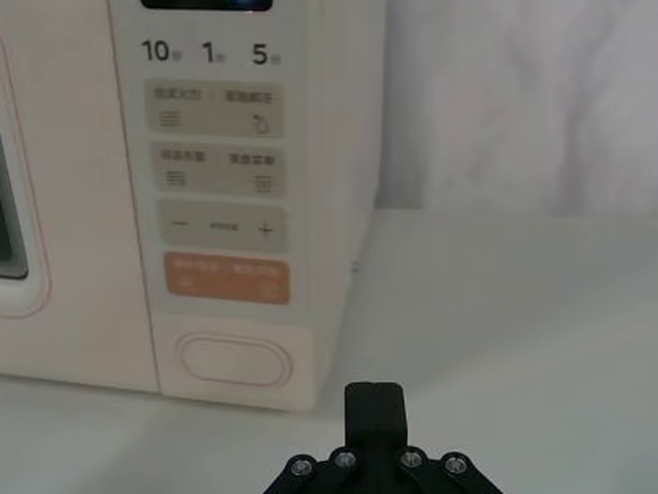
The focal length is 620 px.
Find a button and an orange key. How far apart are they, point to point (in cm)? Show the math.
Button: at (233, 362), depth ≈ 31.0 cm
Orange key: at (227, 279), depth ≈ 28.9 cm
Gap in the image plane ≈ 4.5 cm
Depth gap = 31.0 - 28.9 = 2.1 cm
Distance = sqrt(gap in the image plane^2 + depth gap^2) = sqrt(4.5^2 + 2.1^2) = 5.0 cm
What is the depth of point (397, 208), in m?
0.634
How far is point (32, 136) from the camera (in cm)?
26.9
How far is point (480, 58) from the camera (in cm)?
57.0
